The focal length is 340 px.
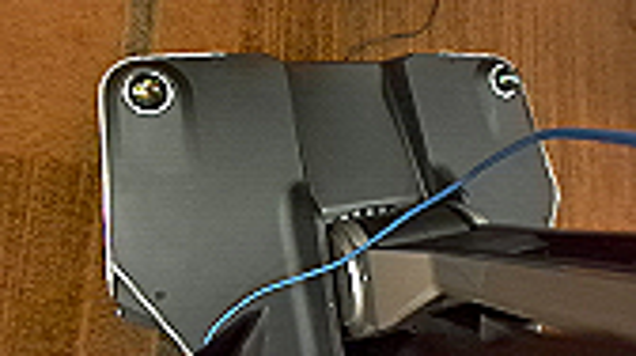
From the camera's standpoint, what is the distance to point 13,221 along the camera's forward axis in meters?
0.583

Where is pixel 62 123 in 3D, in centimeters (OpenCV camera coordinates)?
(-46.1, -9.9, 61.9)

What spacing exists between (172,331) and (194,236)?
0.333 feet

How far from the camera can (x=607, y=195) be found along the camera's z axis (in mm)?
1036

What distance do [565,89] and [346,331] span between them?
1.068 metres

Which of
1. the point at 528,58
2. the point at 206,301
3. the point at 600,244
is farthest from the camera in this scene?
the point at 528,58

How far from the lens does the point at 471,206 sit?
505mm

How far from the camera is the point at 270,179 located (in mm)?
424

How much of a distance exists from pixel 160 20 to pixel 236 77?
371 millimetres

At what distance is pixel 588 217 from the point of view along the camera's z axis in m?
1.007

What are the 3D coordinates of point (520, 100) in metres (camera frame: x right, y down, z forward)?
(0.345, -0.132, 0.583)

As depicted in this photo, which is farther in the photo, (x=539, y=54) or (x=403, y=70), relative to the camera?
(x=539, y=54)

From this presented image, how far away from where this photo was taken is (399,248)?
1.023 ft

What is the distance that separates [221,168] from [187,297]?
5.92 inches

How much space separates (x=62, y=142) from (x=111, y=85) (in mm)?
311

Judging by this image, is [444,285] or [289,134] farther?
[289,134]

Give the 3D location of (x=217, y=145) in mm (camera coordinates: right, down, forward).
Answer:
(-122, -40, 420)

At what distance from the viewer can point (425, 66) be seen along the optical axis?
54.4cm

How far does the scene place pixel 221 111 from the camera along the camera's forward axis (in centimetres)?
43.1

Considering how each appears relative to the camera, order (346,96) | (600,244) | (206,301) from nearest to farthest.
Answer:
(600,244), (206,301), (346,96)

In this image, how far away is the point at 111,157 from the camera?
388 millimetres

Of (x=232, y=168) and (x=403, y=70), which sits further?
(x=403, y=70)

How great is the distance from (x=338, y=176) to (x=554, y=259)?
313 mm
